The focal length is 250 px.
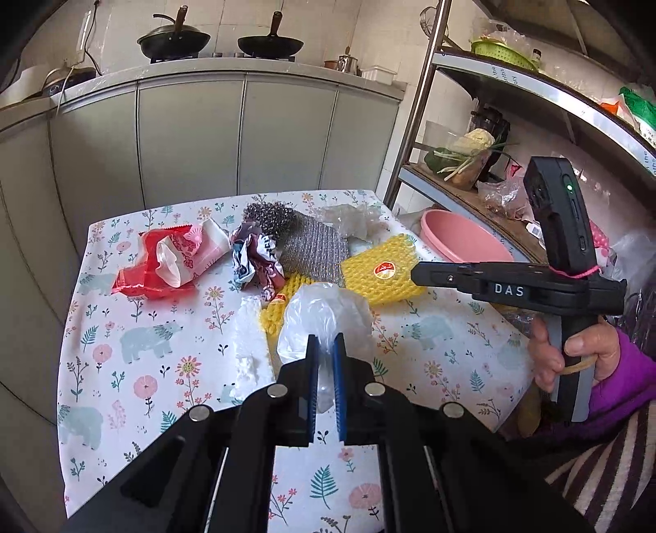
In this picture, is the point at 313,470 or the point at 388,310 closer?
the point at 313,470

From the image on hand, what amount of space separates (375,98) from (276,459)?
4.260 ft

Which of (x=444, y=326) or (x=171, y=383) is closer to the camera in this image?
(x=171, y=383)

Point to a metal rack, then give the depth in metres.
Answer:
[456,203], 0.566 metres

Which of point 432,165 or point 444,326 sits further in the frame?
point 432,165

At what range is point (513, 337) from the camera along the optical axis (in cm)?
25.6

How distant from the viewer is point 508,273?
4.83 inches

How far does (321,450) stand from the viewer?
0.485 ft

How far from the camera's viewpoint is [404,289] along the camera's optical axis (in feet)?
0.737

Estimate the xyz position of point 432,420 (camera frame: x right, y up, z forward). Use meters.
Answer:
(0.033, -0.044, 0.064)

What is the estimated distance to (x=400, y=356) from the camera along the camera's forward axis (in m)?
0.224

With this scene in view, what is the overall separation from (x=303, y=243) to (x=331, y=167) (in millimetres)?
946

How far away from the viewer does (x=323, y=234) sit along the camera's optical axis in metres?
0.346

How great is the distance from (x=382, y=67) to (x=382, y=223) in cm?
96.2

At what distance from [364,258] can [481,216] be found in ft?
1.469

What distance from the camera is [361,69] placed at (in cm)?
109.9

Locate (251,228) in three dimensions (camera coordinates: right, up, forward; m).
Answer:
(-0.076, 0.051, 0.247)

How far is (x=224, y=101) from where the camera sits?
685 mm
